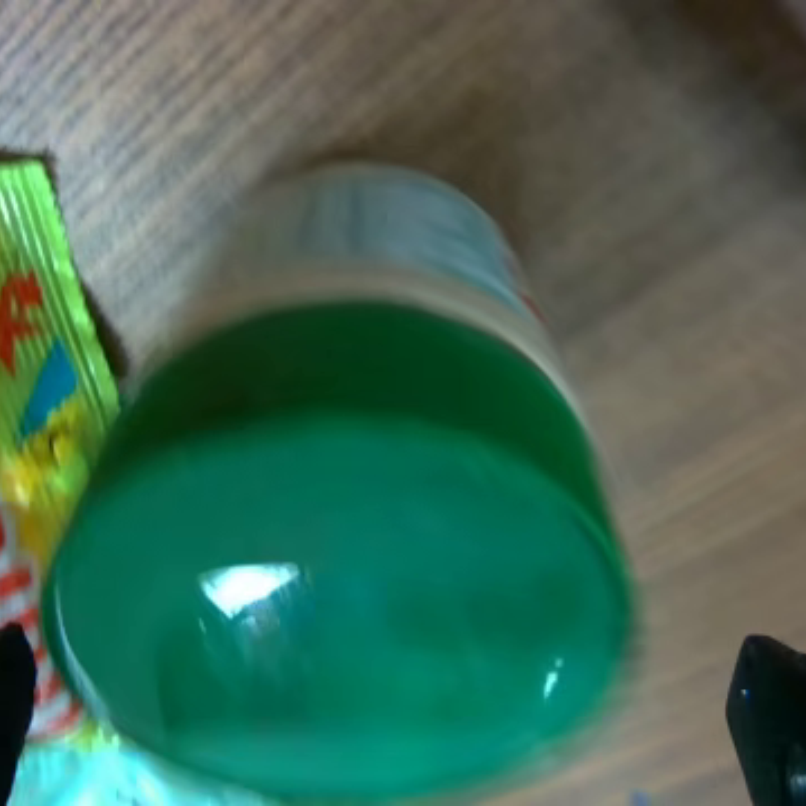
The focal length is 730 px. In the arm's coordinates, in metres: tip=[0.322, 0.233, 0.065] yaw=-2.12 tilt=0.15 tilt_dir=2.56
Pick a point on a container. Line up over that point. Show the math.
Container: at (339, 592)
Going straight down, the gripper lands at: (379, 666)
Offset right in the image ≈ -0.003 m
Offset up in the image ≈ 0.025 m
Image right, in the arm's axes = (cos(yaw), sin(yaw)) = (cos(-2.12), sin(-2.12)) = (-0.522, -0.853)
Image up, in the arm's axes = (-sin(yaw), cos(yaw)) = (0.853, -0.522)
Move = offset right * image right + offset up * image up = -0.003 * (-0.522, -0.853) + 0.025 * (0.853, -0.522) = (0.023, -0.010) m
New position = tip + move = (0.322, 0.233) + (0.023, -0.010) = (0.345, 0.223) m
Length of the move = sqrt(0.023^2 + (-0.010)^2) = 0.025 m
Lined up before the move (within 0.02 m)? 0.025 >= 0.02, so no
